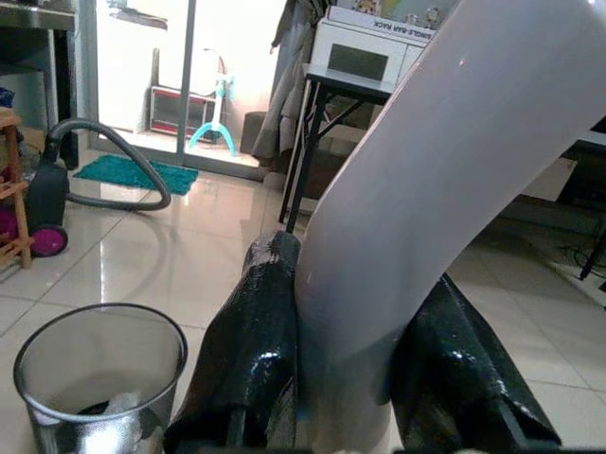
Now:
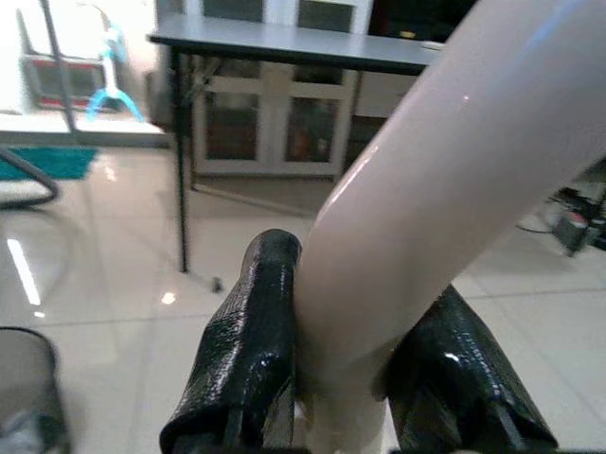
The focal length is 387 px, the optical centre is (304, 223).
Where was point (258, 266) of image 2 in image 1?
on the gripper
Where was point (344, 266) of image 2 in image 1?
moved
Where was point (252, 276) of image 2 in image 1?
on the gripper
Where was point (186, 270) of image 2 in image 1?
hidden
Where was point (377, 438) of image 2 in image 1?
on the gripper
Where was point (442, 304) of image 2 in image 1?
on the gripper
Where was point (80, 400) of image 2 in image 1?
hidden
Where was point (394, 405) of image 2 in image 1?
on the gripper
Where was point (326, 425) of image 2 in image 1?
on the gripper
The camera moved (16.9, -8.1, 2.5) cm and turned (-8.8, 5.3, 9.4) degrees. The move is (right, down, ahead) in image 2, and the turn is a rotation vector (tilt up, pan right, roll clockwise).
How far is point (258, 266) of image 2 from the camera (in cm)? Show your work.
Same point in image 1: it moves with the camera, so can't triangulate
Depth by eye ≈ 6.6 cm
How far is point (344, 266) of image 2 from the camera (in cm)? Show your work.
Same point in image 1: it moved, so can't triangulate
Depth by eye ≈ 5.8 cm
